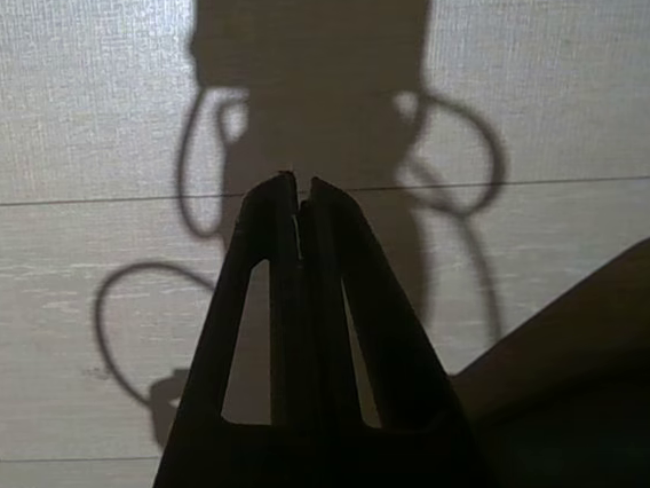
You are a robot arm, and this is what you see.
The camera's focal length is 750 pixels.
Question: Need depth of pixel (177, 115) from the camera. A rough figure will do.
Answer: 17 in

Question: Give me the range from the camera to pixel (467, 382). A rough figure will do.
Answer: 21 in

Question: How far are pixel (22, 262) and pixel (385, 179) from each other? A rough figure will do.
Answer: 9 in

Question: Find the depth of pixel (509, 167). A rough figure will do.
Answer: 18 in

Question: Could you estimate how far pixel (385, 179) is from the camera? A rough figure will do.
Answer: 18 in

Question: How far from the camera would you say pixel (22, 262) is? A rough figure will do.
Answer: 18 in

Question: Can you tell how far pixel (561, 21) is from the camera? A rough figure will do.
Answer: 17 in

